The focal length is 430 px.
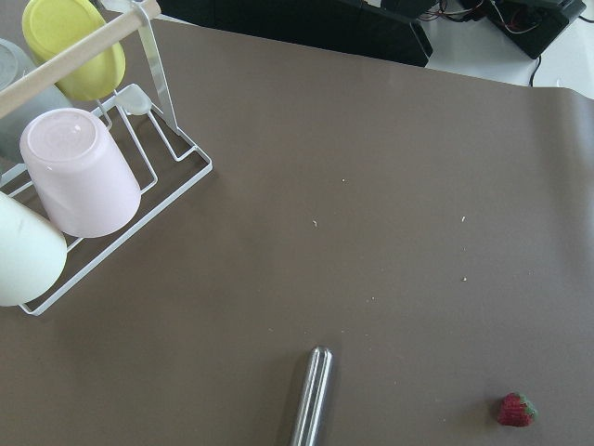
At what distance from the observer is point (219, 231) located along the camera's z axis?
457mm

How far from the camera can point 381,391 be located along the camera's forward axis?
0.432m

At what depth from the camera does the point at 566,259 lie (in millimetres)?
507

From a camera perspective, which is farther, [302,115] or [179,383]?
[302,115]

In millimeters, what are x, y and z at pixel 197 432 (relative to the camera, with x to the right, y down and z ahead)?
(-92, 190, 396)

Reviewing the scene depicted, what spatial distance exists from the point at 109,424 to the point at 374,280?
11.43 inches

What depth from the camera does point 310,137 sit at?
1.665ft

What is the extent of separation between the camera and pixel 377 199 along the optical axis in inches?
19.51

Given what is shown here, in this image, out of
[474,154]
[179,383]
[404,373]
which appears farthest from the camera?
[474,154]

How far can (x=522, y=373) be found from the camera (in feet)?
1.505

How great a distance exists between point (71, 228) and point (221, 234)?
0.154m

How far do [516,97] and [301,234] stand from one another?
35.2cm

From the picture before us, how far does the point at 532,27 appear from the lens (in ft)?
2.272

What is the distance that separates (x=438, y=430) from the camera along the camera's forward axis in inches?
16.86

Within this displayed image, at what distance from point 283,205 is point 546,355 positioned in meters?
0.329

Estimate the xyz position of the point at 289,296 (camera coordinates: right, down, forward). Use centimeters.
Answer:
(-0.9, 7.4, 44.7)

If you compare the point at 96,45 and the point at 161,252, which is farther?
the point at 161,252

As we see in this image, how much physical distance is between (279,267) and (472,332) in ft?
0.719

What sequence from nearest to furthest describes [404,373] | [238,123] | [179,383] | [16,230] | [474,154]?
[16,230] → [179,383] → [404,373] → [238,123] → [474,154]

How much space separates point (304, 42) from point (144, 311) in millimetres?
395

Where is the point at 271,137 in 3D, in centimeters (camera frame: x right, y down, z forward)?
(-3.0, -10.1, 50.0)

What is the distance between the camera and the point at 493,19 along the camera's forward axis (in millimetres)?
730

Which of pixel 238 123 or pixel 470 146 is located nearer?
pixel 238 123
